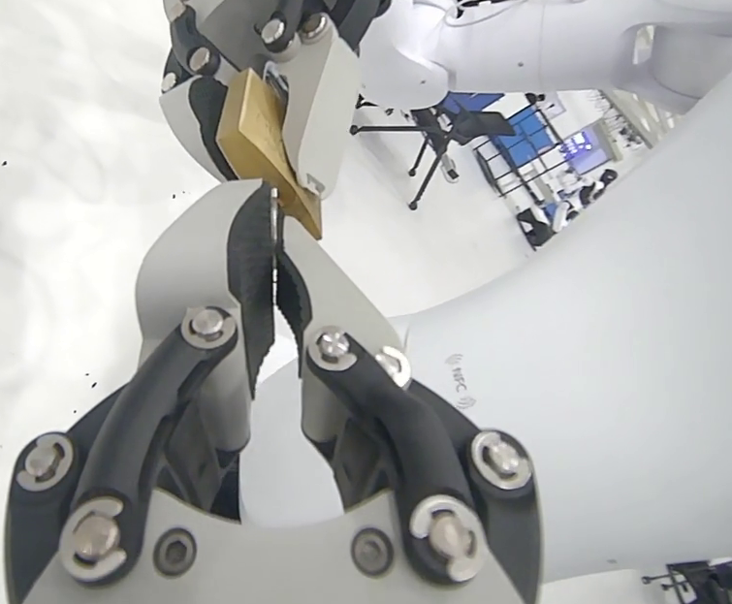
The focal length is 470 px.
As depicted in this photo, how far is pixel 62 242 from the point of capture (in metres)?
0.251

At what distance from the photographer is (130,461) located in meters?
0.066

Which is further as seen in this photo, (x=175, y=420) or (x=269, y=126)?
(x=269, y=126)

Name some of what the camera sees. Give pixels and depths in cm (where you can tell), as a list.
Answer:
- padlock (256, 138): 11.5 cm
- metal key (275, 197)

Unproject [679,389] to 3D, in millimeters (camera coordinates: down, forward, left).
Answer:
(44, 268, -160)

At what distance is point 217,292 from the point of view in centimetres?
8.9

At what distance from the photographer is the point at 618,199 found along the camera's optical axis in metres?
0.324

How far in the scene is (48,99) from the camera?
0.902 feet

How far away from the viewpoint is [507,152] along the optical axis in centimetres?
514.0

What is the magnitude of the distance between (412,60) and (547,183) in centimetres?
515.3

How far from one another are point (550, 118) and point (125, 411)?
18.203ft

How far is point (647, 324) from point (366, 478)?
253mm

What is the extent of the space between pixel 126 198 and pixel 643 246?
1.107 feet

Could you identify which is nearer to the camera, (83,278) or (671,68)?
(83,278)

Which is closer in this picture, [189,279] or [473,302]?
[189,279]

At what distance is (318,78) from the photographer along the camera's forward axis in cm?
12.3

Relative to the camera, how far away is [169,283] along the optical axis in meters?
0.086

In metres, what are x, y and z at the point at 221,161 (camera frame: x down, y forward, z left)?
(-0.039, 0.124, 0.041)
